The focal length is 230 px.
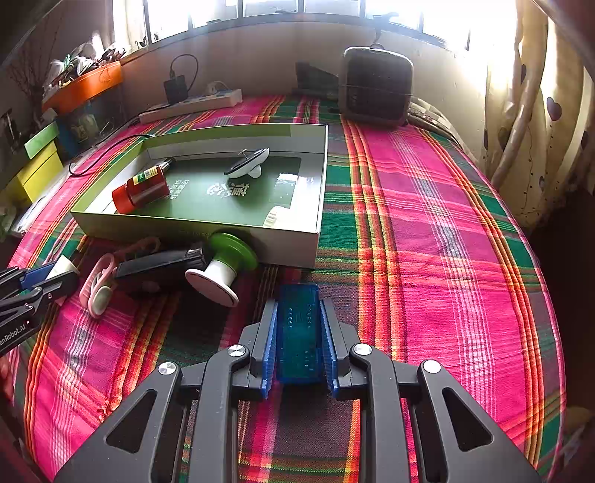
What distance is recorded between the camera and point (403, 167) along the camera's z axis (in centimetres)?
23.4

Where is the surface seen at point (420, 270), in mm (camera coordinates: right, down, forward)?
(88, 15, 144)

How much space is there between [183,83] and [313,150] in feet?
1.407

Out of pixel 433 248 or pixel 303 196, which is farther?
pixel 303 196

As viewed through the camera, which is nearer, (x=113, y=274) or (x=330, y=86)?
(x=113, y=274)

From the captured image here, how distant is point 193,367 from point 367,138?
0.320 metres

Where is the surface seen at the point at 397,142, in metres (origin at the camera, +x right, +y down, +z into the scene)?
(0.147, -0.156, 0.282)

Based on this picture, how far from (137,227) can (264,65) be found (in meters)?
0.493

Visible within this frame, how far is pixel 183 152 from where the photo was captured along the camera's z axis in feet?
0.796

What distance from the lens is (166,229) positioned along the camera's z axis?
13.3 cm

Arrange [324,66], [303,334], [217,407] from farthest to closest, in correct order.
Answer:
[324,66]
[303,334]
[217,407]

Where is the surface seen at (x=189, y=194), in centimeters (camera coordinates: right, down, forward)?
(-10.1, -5.2, 19.6)

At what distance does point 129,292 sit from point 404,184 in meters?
0.259

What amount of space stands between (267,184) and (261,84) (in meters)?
0.420

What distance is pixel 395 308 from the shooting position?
0.128m

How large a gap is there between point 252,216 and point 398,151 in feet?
0.707

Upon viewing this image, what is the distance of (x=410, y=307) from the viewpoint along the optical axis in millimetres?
127

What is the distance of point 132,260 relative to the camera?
0.119m

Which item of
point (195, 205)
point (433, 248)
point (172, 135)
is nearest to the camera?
point (433, 248)

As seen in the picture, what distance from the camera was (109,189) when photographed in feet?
0.629

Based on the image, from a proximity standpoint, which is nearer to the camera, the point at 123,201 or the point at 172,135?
the point at 123,201

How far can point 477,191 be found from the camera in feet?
0.707

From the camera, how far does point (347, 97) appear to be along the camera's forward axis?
0.296 metres
